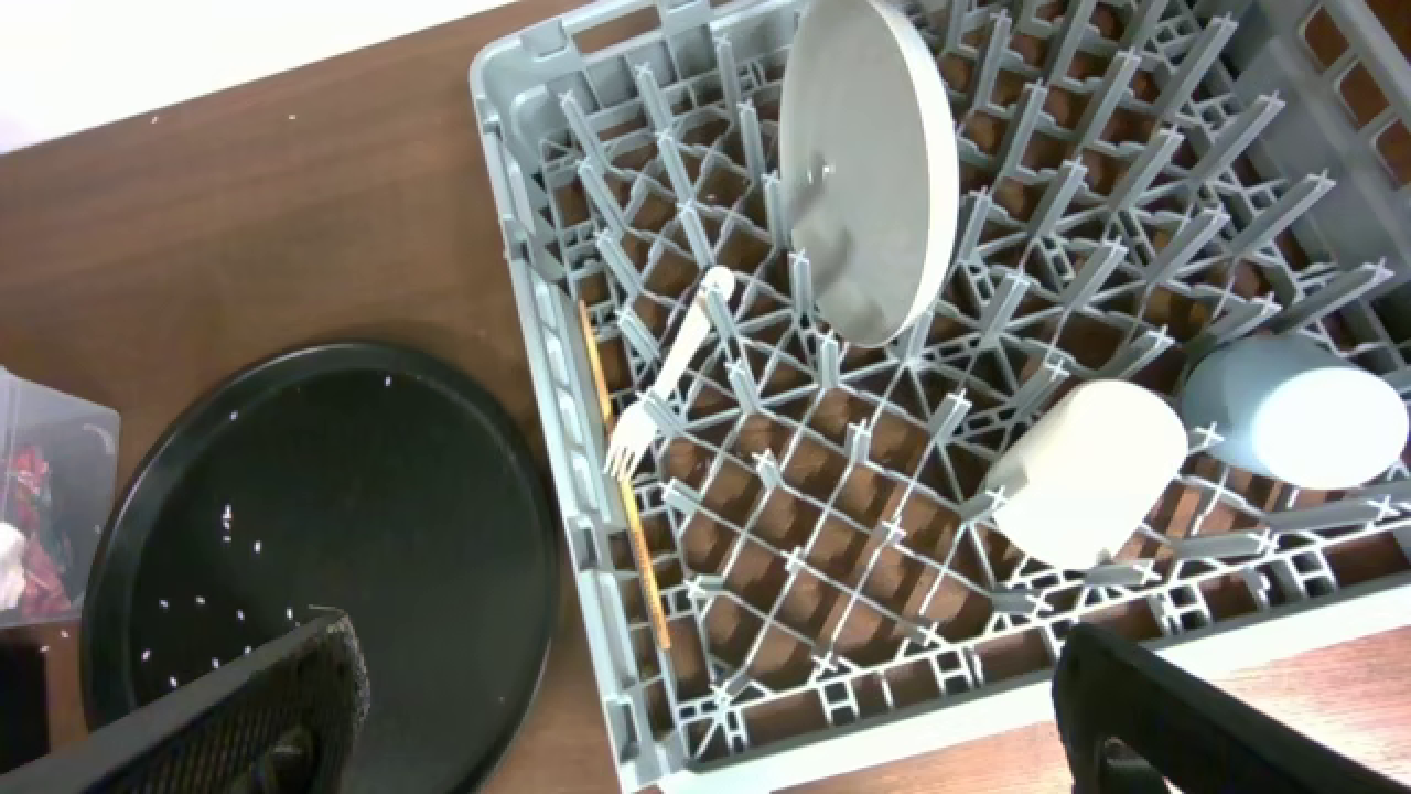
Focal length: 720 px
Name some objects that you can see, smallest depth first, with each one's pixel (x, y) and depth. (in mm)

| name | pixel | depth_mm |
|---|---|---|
| light blue cup | [1288, 409] | 328 |
| white cup | [1079, 484] | 350 |
| white plate | [869, 166] | 379 |
| white plastic fork | [633, 428] | 454 |
| gray dish rack | [1149, 186] | 468 |
| black round tray | [384, 486] | 514 |
| clear plastic container | [58, 451] | 518 |

